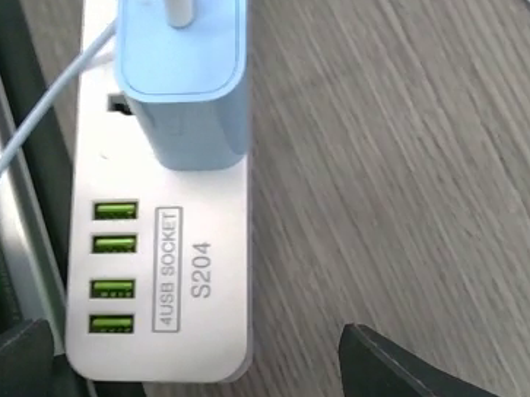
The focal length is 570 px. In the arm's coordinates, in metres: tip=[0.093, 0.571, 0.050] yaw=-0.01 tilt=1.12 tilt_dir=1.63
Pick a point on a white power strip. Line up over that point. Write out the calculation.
White power strip: pixel (159, 308)
Where the gripper would land: (191, 339)
Error right in the image ~ -0.007 m
Error up in the image ~ 0.007 m
Image right, in the arm's axes = (cos(yaw), sin(yaw)) = (cos(-0.01), sin(-0.01)) = (1.000, -0.010)
Image up, in the arm's axes = (-sin(yaw), cos(yaw)) = (0.010, 1.000)
Move = error right * image right + error up * image up = -0.007 * (1.000, -0.010) + 0.007 * (0.010, 1.000) = (-0.007, 0.007) m
Target = tip + move = (0.093, 0.571) + (-0.007, 0.007) = (0.086, 0.578) m
Distance to move = sqrt((-0.007)**2 + 0.007**2) = 0.010 m
Lined up already (within 0.02 m)? 0.010 < 0.02, so yes
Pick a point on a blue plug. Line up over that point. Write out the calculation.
Blue plug: pixel (178, 75)
Where the gripper would land: (191, 339)
Error right in the image ~ 0.004 m
Error up in the image ~ 0.047 m
Image right, in the arm's axes = (cos(yaw), sin(yaw)) = (cos(-0.01), sin(-0.01)) = (1.000, -0.010)
Image up, in the arm's axes = (-sin(yaw), cos(yaw)) = (0.010, 1.000)
Move = error right * image right + error up * image up = 0.004 * (1.000, -0.010) + 0.047 * (0.010, 1.000) = (0.004, 0.047) m
Target = tip + move = (0.093, 0.571) + (0.004, 0.047) = (0.097, 0.618) m
Distance to move = sqrt(0.004**2 + 0.047**2) = 0.047 m
Lined up already (within 0.02 m)? 0.047 >= 0.02, so no
